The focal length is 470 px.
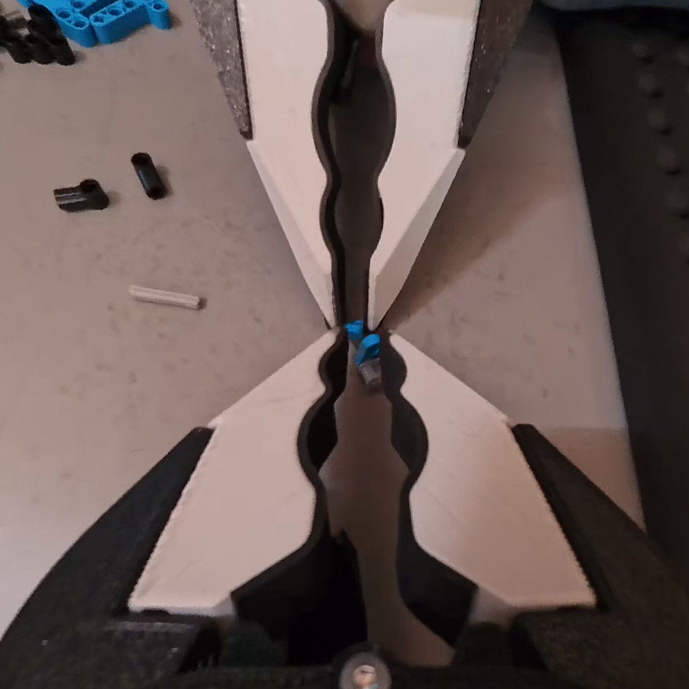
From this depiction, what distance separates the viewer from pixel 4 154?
0.625ft

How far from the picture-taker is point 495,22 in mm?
126

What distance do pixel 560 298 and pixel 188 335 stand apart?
0.476 ft

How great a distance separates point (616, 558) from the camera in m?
0.06

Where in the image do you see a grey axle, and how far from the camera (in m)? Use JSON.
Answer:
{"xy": [164, 296], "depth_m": 0.169}

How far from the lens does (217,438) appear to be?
0.09 m

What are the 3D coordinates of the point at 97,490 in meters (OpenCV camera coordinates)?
(-0.075, 0.046, 0.145)

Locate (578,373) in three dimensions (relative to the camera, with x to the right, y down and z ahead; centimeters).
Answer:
(9.1, 1.3, 17.5)

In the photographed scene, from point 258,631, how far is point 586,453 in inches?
5.71

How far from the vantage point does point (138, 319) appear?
16.9 cm

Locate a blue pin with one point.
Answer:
[371, 343]

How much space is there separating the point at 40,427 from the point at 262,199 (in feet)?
0.37

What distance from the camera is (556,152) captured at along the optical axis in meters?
0.22

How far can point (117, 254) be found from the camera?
0.18 m

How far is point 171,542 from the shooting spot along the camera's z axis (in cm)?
7.1
